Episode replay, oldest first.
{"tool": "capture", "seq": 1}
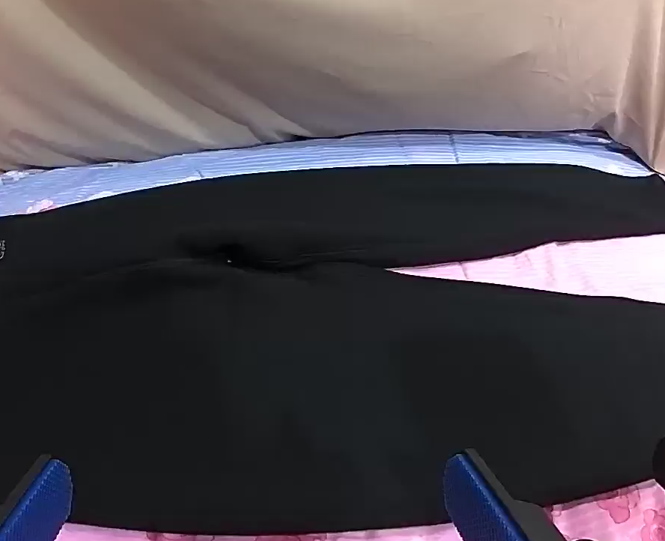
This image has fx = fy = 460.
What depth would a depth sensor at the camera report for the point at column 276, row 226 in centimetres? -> 36.0
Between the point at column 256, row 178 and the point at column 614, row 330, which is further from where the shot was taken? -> point at column 256, row 178
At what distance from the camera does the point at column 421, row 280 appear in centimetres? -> 35.1
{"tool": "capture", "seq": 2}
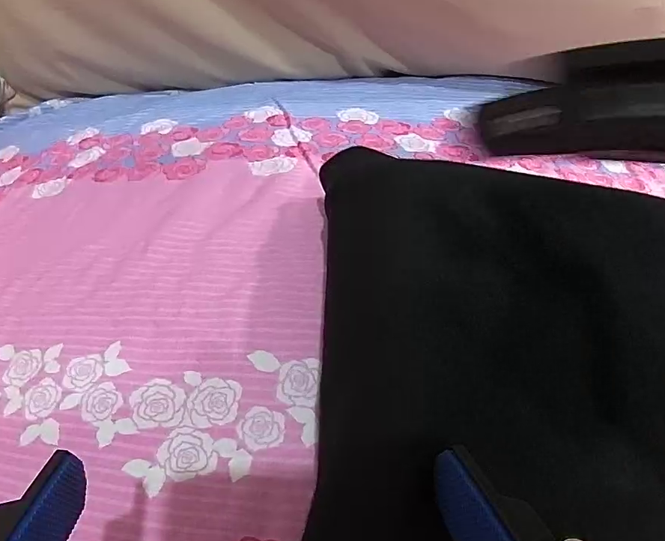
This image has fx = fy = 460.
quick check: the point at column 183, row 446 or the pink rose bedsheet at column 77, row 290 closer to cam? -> point at column 183, row 446
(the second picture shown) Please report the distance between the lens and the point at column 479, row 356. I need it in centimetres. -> 14.5
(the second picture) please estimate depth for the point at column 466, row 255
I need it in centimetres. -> 17.5
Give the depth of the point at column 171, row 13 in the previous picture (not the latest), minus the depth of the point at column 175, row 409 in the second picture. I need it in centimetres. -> 22.4
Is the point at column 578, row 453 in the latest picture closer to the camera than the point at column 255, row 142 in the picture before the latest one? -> Yes.
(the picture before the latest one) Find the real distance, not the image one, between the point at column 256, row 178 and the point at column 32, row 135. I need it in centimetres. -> 33.2
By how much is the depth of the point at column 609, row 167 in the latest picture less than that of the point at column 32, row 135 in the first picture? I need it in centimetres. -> 15.7
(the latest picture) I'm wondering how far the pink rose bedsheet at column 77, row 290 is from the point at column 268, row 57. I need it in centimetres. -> 33.5
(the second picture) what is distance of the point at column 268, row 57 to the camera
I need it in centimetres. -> 45.9
